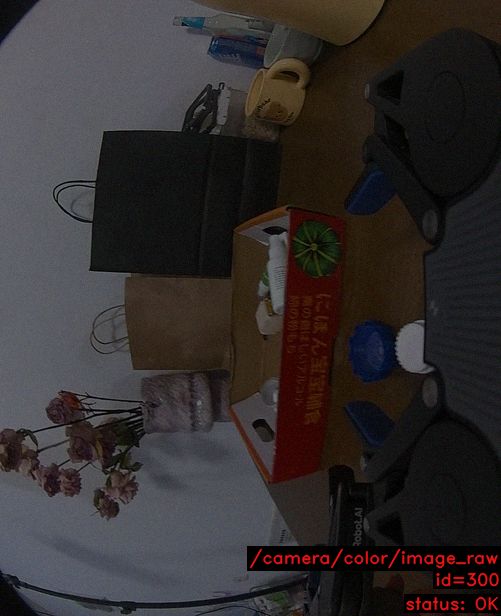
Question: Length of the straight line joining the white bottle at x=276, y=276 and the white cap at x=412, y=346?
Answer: Somewhere around 16.0 centimeters.

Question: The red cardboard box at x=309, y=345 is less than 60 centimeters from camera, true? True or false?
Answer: true

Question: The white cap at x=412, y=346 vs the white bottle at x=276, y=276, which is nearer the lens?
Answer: Closer: the white cap

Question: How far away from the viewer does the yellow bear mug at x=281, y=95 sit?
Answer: Depth: 36.4 centimeters.

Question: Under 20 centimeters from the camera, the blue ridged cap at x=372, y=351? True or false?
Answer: false

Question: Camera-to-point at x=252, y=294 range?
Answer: About 50.2 centimeters.

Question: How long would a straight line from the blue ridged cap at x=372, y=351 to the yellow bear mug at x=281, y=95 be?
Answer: The distance is about 40.1 centimeters.

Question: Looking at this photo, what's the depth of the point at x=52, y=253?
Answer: 45.3 centimeters.

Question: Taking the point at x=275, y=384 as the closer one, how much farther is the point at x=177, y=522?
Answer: Depth difference is 32.1 centimeters.

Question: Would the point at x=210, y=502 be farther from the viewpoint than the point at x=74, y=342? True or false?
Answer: true

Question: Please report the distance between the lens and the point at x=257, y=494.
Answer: 83.1 centimeters.

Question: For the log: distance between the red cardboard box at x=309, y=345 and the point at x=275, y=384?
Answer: Approximately 15.1 centimeters.

